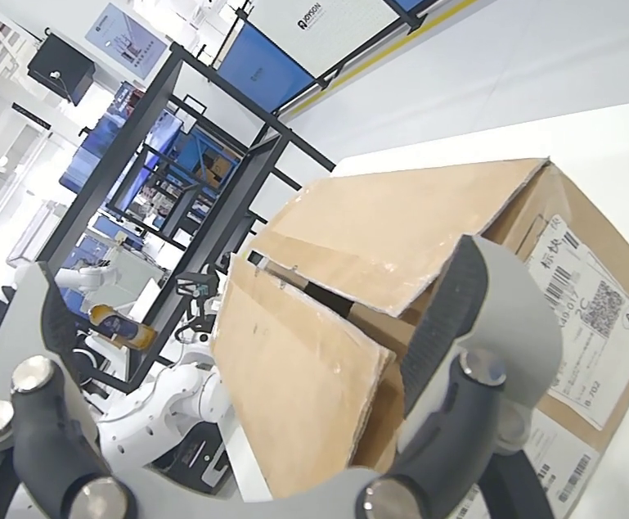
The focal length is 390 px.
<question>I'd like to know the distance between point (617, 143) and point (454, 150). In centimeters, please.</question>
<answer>~21.4 centimeters</answer>
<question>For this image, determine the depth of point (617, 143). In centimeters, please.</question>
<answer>Close to 37.1 centimeters.</answer>
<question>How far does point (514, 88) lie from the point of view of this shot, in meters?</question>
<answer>Roughly 1.627 meters from the viewpoint.</answer>
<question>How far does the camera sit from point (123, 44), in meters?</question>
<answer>3.275 meters, roughly.</answer>
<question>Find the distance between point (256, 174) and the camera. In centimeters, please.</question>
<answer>The depth is 102.9 centimeters.</answer>
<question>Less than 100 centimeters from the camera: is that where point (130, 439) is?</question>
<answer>yes</answer>
